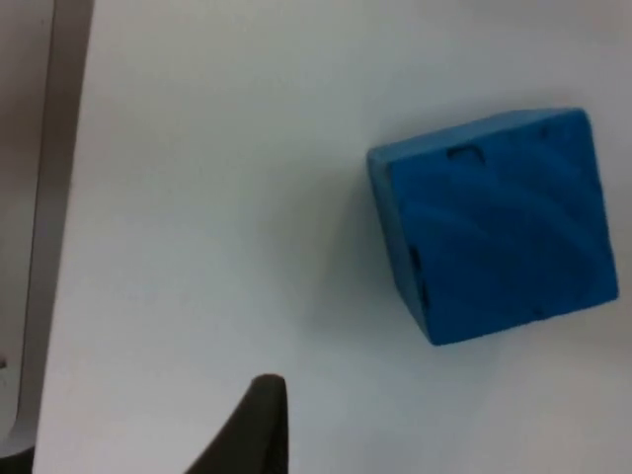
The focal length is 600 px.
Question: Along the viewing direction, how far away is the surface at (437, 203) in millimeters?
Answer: It's roughly 139 millimeters from the lens.

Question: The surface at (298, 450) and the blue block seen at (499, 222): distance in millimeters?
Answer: Best guess: 110 millimeters.

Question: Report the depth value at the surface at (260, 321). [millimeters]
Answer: That's 196 millimeters.

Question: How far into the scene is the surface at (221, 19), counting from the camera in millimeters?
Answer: Roughly 176 millimeters from the viewpoint.

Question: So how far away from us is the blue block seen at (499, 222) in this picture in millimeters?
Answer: 140 millimeters or so.

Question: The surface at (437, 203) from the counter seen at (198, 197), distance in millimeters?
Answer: Around 80 millimeters.

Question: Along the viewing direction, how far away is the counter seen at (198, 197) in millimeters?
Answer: Roughly 187 millimeters from the viewpoint.

